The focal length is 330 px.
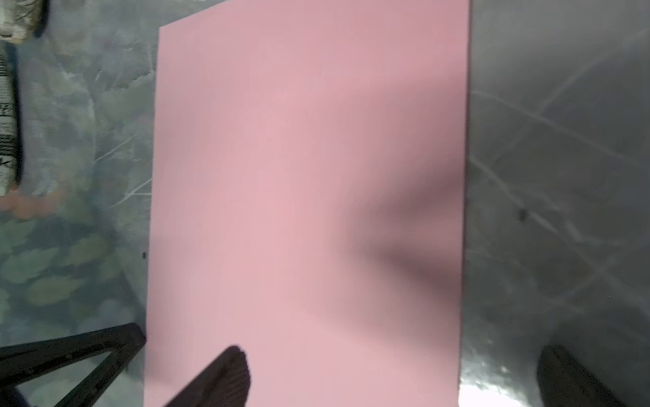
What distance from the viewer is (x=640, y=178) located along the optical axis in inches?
2.93

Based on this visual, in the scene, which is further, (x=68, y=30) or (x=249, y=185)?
(x=68, y=30)

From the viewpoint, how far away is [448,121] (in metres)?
0.11

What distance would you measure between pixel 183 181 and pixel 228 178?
0.04 metres

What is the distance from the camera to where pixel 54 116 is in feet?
1.22

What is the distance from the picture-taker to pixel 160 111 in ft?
0.77

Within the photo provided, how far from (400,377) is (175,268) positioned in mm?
154

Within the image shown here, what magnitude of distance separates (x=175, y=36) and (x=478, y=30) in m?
0.19

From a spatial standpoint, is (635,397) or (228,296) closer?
(635,397)

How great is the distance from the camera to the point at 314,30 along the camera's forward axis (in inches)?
5.70

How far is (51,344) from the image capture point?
0.22 metres

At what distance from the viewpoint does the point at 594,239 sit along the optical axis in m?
0.08

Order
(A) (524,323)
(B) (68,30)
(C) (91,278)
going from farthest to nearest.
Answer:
(B) (68,30) > (C) (91,278) > (A) (524,323)

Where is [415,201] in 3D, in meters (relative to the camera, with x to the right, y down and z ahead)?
(0.034, -0.001, 0.117)

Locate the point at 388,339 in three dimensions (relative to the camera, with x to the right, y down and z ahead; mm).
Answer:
(25, 48, 127)

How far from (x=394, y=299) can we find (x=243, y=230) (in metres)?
0.09

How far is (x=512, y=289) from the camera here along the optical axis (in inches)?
3.84

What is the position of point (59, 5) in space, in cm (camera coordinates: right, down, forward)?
(-25.7, -18.3, 36.6)

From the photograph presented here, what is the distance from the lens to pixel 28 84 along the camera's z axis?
0.43 meters

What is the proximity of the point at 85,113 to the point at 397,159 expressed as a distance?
0.31 meters

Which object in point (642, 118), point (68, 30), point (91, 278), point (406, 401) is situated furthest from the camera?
point (68, 30)

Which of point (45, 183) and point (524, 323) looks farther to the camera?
point (45, 183)
